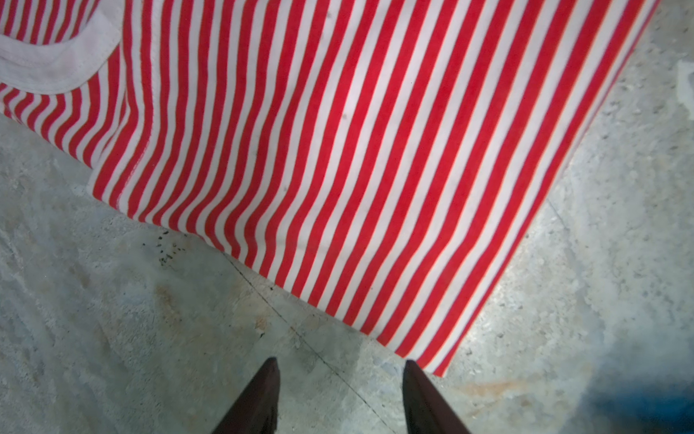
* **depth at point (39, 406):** 19 cm.
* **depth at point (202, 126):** 13 cm.
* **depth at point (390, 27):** 11 cm.
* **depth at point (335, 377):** 14 cm.
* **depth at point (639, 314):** 12 cm.
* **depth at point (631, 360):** 12 cm.
